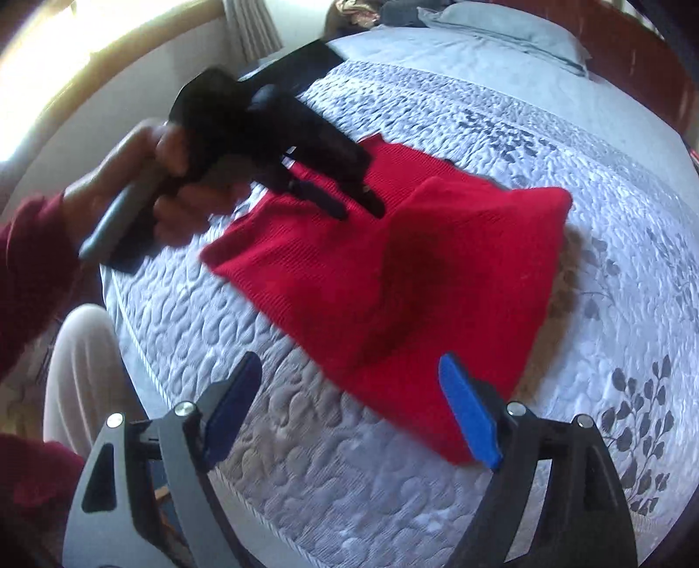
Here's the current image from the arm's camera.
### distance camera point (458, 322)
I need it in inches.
roughly 7.1 inches

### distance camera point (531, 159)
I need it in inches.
roughly 11.9 inches

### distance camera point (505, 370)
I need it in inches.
roughly 6.1 inches

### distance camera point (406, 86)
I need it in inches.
roughly 17.9 inches

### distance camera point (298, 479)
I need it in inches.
roughly 6.1 inches

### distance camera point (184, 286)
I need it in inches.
roughly 9.7 inches

